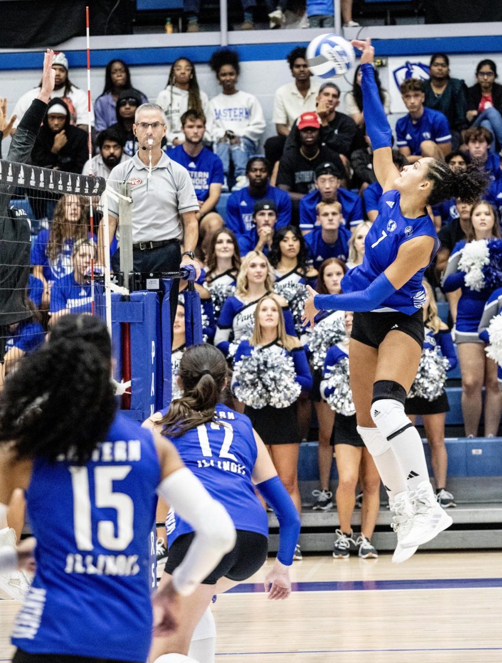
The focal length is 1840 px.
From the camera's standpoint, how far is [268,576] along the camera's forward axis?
25.9 ft

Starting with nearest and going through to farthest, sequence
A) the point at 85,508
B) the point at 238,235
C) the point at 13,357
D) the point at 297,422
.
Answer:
1. the point at 85,508
2. the point at 13,357
3. the point at 297,422
4. the point at 238,235

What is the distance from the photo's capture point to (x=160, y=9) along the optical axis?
26190 millimetres

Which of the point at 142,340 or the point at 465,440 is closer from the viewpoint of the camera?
the point at 142,340

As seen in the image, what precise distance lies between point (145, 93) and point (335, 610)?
1402 cm

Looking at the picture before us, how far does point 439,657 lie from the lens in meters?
10.5

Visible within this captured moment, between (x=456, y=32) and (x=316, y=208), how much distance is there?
6903 millimetres

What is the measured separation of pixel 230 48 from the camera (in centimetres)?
2477

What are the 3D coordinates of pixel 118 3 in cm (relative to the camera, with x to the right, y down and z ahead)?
(-186, -461, 2583)

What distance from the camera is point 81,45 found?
25.6 m

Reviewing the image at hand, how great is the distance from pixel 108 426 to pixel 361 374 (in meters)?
5.63

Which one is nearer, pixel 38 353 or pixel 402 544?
pixel 38 353

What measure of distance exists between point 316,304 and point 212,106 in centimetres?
1380

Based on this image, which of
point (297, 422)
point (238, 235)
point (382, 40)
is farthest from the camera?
point (382, 40)

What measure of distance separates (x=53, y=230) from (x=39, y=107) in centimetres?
239

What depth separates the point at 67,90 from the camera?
23.4 meters

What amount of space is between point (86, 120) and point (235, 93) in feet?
6.47

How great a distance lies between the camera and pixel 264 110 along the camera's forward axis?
2555 centimetres

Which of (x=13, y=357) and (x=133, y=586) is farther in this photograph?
(x=13, y=357)

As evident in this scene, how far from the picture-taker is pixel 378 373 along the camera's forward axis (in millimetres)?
9891

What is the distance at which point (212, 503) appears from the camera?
16.5 ft

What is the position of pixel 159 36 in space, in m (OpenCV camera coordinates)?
(-1.27, -4.10, 25.53)

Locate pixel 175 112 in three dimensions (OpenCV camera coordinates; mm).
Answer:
(-949, -2749, 23002)
